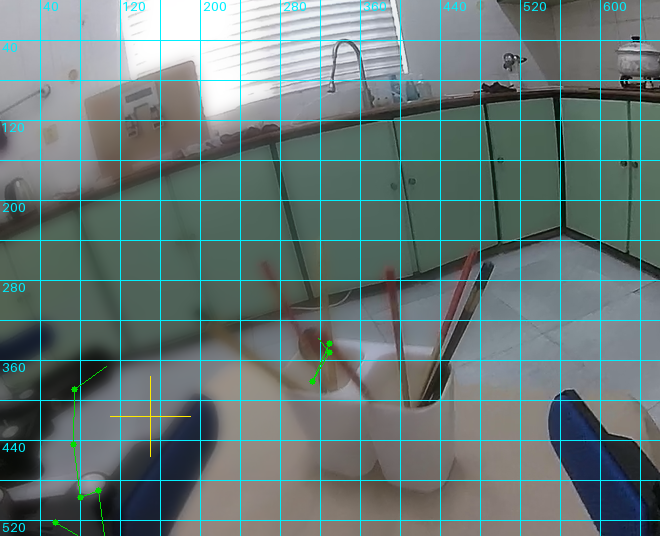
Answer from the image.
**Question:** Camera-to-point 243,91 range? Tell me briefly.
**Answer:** Maybe 198 centimeters.

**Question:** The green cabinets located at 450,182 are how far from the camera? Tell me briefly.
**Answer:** Estimated at 174 centimeters.

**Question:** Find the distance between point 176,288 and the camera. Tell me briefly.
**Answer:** Estimated at 169 centimeters.

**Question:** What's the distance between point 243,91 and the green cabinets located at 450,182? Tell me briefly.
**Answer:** Roughly 115 centimeters in a straight line.

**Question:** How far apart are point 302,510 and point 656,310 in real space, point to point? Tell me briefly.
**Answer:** ~150 centimeters

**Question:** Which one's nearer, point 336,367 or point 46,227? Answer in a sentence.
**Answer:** Point 336,367 sits closer.

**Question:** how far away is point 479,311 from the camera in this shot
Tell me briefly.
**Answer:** Maybe 153 centimeters.

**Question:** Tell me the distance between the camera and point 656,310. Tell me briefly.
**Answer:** Estimated at 119 centimeters.

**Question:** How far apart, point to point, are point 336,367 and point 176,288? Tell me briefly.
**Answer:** Around 147 centimeters.

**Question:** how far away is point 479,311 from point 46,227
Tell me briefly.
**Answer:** 186 centimeters

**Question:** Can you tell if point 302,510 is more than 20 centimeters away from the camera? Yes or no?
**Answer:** yes

